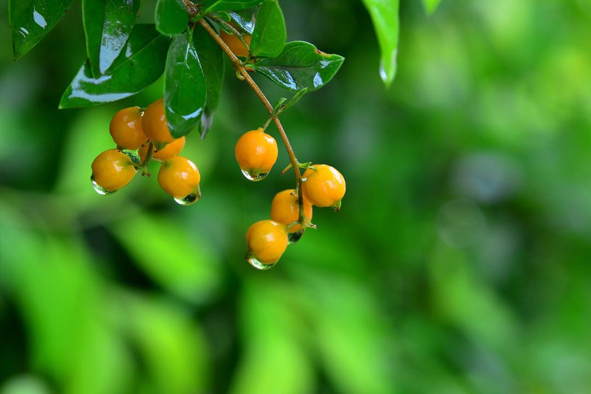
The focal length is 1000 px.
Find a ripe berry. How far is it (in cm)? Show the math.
Location: (256, 154)
Edge pixels: (255, 180), (258, 128)
Span in the image = sqrt((258 - 255)^2 + (180 - 128)^2) = 52 px
True span ≈ 1.1 cm
Depth = focal length * true span / span in the image = 1000 * 1.1 / 52 = 21.2 cm
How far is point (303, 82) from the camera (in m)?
0.212
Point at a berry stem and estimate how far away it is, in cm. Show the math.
Location: (268, 109)
Edge pixels: (202, 20), (305, 225)
Span in the image = sqrt((305 - 202)^2 + (225 - 20)^2) = 229 px
True span ≈ 4.8 cm
Depth = focal length * true span / span in the image = 1000 * 4.8 / 229 = 21.0 cm
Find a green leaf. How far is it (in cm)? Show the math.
Location: (210, 75)
Edge pixels: (203, 29), (204, 136)
Span in the image = sqrt((204 - 203)^2 + (136 - 29)^2) = 107 px
True span ≈ 2.2 cm
Depth = focal length * true span / span in the image = 1000 * 2.2 / 107 = 20.6 cm
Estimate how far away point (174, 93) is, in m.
0.193
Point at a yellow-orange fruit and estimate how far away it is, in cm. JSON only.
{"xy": [113, 170], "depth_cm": 21.5}
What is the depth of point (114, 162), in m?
0.215
